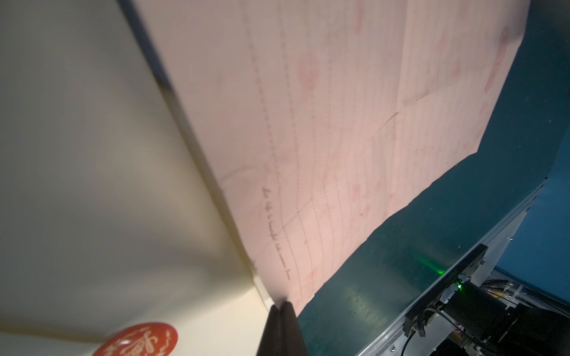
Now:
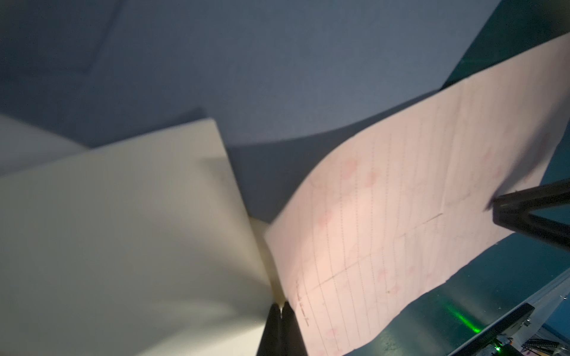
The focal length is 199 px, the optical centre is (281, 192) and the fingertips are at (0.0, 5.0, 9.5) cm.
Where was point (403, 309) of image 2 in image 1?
[370, 235]
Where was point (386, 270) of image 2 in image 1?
[359, 185]
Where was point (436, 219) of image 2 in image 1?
[393, 119]
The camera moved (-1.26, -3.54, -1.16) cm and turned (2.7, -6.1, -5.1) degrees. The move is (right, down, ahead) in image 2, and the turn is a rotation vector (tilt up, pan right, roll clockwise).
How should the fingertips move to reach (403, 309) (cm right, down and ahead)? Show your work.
Match in image 1: (370, 235)
Lens distortion: small, but non-square pixels can throw off triangulation
Estimated depth ≈ 15.4 cm
Right of the camera ≈ 9.4 cm
Down from the camera ≈ 8.5 cm
From the fingertips = (right, down, depth) - fingertips = (9.4, 8.5, 15.4) - (0.0, 5.0, 9.5) = (9.4, 3.5, 5.9) cm
If I closed now, would that point be between the fingertips? no
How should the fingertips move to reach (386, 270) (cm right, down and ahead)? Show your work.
Match in image 1: (359, 185)
Lens distortion: small, but non-square pixels can throw off triangulation
Estimated depth ≈ 11.9 cm
Right of the camera ≈ 6.3 cm
Down from the camera ≈ 4.3 cm
From the fingertips = (right, down, depth) - fingertips = (6.3, 4.3, 11.9) - (0.0, 5.0, 9.5) = (6.3, -0.7, 2.4) cm
If I closed now, would that point be between the fingertips? no
